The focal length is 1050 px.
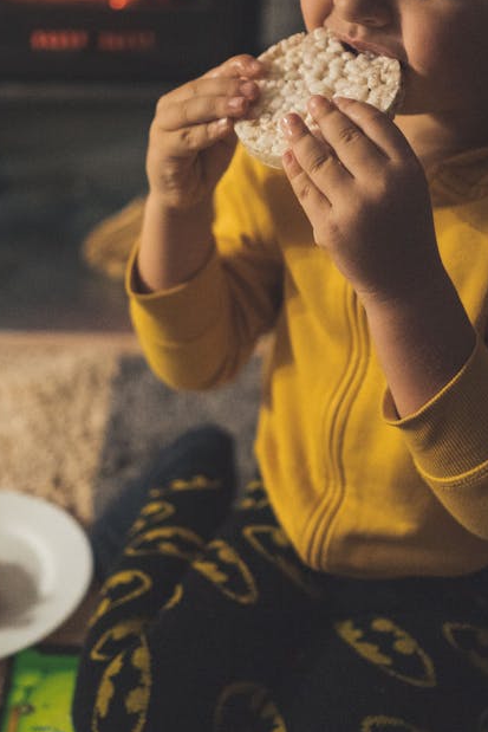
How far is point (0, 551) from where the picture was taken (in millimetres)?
1202

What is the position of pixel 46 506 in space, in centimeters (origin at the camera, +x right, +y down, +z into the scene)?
(-23, 16, 125)

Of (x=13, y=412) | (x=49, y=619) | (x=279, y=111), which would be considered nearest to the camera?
(x=279, y=111)

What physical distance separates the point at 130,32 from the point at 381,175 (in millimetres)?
1258

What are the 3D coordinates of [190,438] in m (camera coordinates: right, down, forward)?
(-0.06, 0.08, 1.21)

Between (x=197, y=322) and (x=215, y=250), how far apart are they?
2.6 inches

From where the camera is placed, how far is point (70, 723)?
1.04 metres

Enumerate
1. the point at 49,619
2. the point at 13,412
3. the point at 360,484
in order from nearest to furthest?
the point at 360,484 < the point at 49,619 < the point at 13,412

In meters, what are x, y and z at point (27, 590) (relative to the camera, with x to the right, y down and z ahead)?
(-0.23, 0.24, 1.16)

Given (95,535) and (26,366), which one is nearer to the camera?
(95,535)

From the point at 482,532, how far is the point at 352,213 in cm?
28

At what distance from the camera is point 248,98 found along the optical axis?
769 millimetres

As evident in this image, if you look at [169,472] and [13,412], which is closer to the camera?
[169,472]

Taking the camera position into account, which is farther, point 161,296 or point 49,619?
point 49,619

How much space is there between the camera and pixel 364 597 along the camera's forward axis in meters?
0.97

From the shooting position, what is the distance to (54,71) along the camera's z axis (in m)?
1.85

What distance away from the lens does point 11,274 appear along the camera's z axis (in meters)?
1.78

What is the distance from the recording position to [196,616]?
38.4 inches

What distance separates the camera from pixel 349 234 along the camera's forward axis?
27.1 inches

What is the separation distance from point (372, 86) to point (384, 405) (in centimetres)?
23

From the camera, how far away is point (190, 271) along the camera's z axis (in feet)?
3.04

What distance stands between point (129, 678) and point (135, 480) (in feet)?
1.04

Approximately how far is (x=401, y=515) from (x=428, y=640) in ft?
0.36
